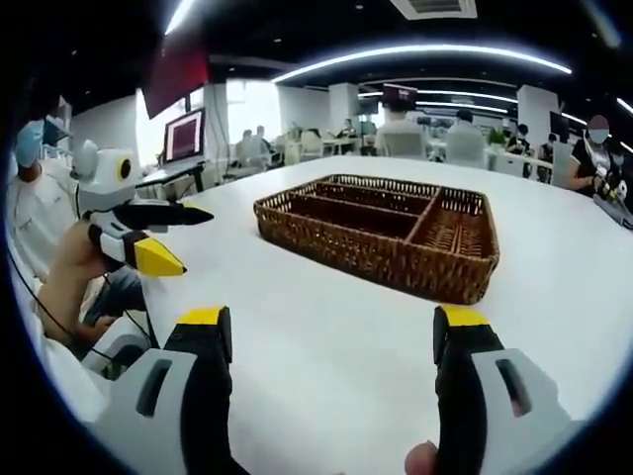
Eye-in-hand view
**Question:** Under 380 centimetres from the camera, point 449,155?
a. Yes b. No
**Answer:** a

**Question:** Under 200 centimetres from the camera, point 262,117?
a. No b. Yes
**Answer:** a

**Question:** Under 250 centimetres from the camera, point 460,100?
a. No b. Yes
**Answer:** a

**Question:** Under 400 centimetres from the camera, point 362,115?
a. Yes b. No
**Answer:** b

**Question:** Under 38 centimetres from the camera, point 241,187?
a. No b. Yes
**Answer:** a

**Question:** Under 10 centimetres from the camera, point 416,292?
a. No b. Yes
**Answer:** a

